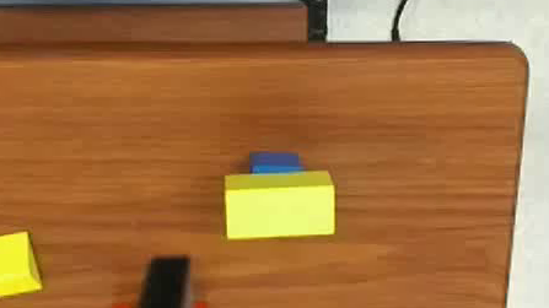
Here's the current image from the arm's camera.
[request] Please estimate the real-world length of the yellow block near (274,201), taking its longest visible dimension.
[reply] about 5.9 centimetres
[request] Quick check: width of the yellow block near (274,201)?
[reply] about 3.4 centimetres
